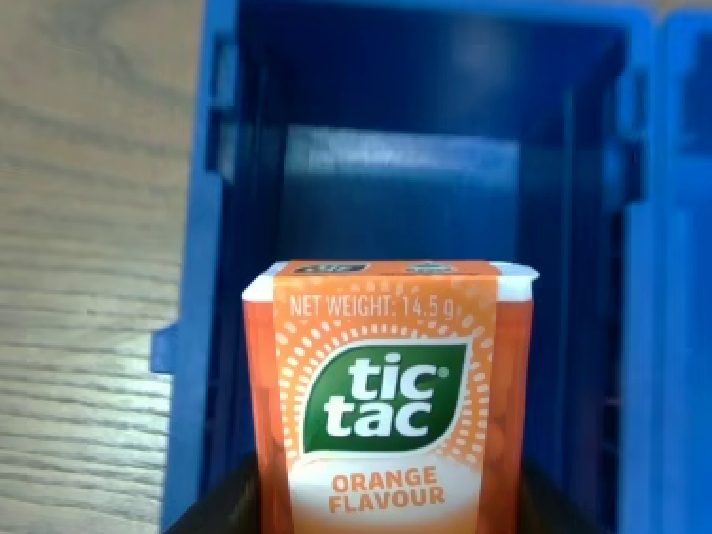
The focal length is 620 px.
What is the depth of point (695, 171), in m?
0.21
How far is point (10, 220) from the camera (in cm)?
20.7
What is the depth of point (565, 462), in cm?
15.4
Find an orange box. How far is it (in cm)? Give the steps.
Pixel: (387, 341)
Endpoints: (256, 433), (521, 433)
Size in the image = 521 - 256 = 265 px
Real size ~ 3.4 cm
Depth = focal length * real size / size in the image = 620 * 3.4 / 265 = 8.0 cm
